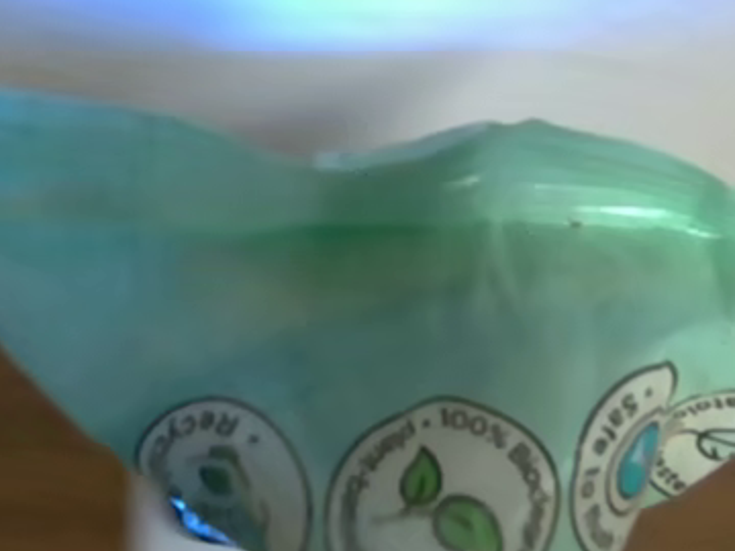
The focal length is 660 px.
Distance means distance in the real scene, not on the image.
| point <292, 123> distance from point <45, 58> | 0.074 metres. |
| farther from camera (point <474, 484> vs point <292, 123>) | Point <292, 123>. |
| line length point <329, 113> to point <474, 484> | 0.169 metres. |
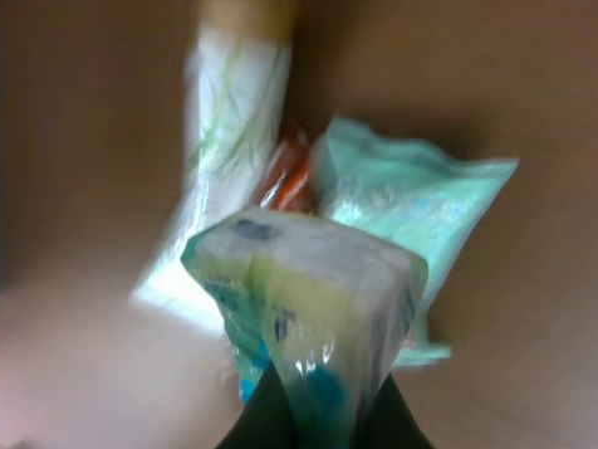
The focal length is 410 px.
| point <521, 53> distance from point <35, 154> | 0.388 metres. |
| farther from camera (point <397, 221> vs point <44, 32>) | Point <44, 32>. |
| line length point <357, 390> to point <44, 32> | 0.388 metres. |
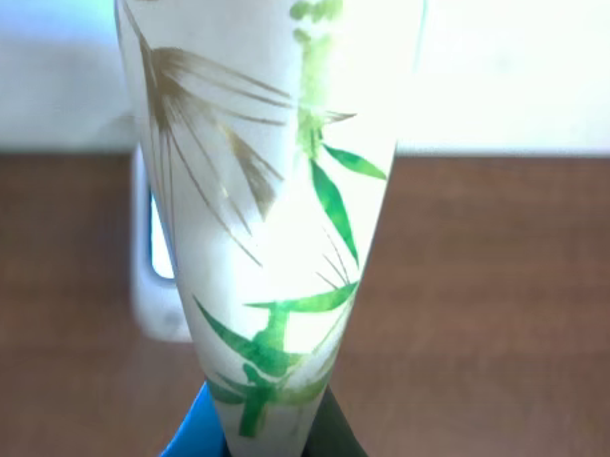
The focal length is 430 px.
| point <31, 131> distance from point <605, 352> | 0.450 metres. |
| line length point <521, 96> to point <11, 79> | 0.347 metres. |
